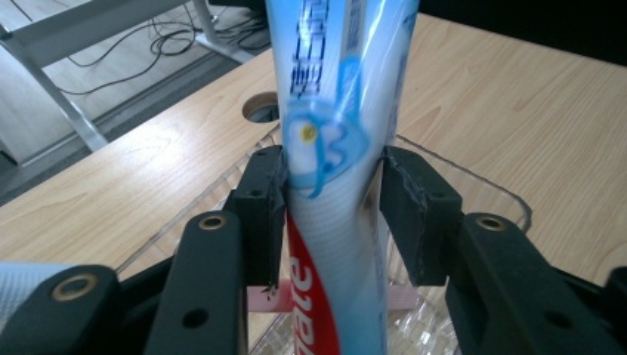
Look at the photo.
Input: please estimate depth for pixel [598, 110]
Answer in cm. Number only.
Output: 27
Input: Need depth of pixel [89, 250] from the camera. Answer in cm. Number only.
Output: 23
Input: Find the real distance, not the image one, between pixel [300, 284] and pixel [598, 110]. Answer in cm. Number only.
Output: 31
Input: What's the depth of pixel [300, 284] in this frame? Answer in cm. Number only.
Output: 10
Input: Pixel [258, 241] is how far from pixel [365, 167]? Answer in cm. Number only.
Output: 4
Input: how far away is pixel [365, 167] from the camera in this shot
Answer in cm. Number only.
Output: 10
Input: Which is the more faraway one, pixel [89, 22] or pixel [258, 241]?
Output: pixel [89, 22]
Input: Give me the depth of pixel [74, 33]. Answer in cm. Number only.
Output: 118
